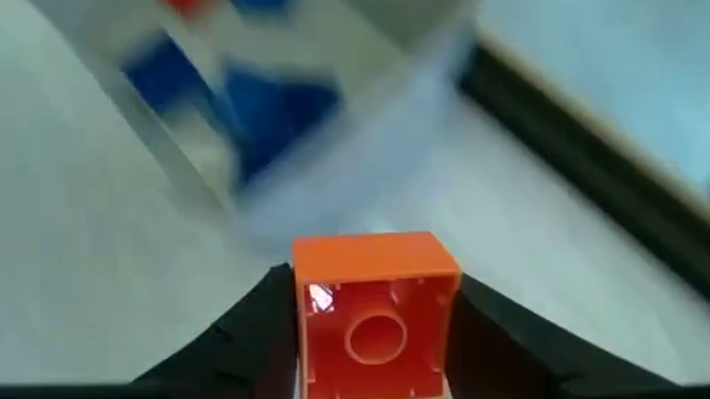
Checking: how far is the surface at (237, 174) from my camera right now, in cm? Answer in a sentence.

Along the camera's viewing axis, the surface at (237, 174) is 23.1 centimetres out.

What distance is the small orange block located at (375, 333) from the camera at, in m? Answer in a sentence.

The range from the camera to the small orange block located at (375, 333) is 0.090 metres.

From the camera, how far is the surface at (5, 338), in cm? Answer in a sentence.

The surface at (5, 338) appears at a camera distance of 22.9 centimetres.

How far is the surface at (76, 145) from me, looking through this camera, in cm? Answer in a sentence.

Measured from the camera, the surface at (76, 145) is 26.1 centimetres away.

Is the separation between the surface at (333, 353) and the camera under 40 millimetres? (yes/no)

No

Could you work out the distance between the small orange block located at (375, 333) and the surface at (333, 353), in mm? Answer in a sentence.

The real-world distance between the small orange block located at (375, 333) and the surface at (333, 353) is approximately 9 millimetres.

